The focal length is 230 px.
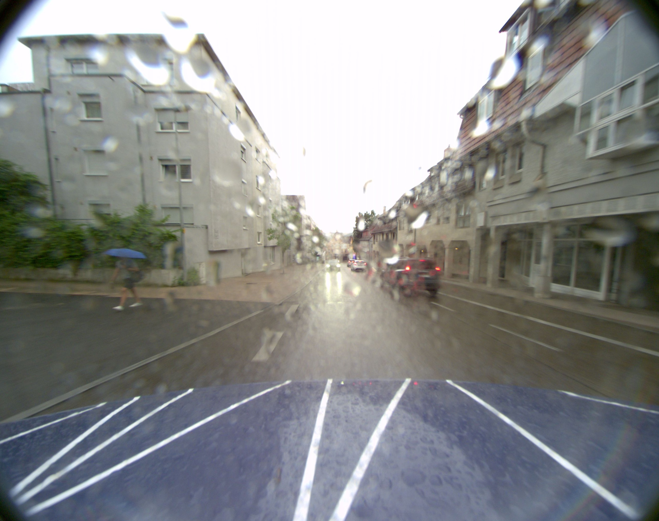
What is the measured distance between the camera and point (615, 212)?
6.91m

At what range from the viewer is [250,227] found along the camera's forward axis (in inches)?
781

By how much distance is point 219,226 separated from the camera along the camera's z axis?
14491mm

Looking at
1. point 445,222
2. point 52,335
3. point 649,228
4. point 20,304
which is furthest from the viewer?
point 445,222

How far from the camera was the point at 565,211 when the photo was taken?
8.40 metres

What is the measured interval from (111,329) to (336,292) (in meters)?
8.24

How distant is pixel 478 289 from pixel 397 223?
2184cm

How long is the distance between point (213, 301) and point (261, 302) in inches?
70.1

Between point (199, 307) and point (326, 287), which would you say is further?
point (326, 287)

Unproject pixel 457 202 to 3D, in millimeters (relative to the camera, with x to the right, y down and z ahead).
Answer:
(9481, -4539, 17308)

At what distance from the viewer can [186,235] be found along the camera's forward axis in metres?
11.7

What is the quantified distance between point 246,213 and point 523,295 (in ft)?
60.8

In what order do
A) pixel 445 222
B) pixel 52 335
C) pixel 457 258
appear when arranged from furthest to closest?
pixel 457 258, pixel 445 222, pixel 52 335

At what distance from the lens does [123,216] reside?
1227cm

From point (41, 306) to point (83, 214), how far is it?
306 inches

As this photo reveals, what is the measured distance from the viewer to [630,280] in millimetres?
8149

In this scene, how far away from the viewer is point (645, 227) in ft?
26.1

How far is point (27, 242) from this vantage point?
10.1m

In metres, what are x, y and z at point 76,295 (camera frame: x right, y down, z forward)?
(-9.62, 1.23, 8.77)

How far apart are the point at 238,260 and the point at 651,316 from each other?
2039 cm

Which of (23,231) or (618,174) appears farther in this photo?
(23,231)

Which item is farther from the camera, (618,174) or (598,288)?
(598,288)

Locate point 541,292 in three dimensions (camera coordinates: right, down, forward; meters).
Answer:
(8.45, 1.18, 9.28)
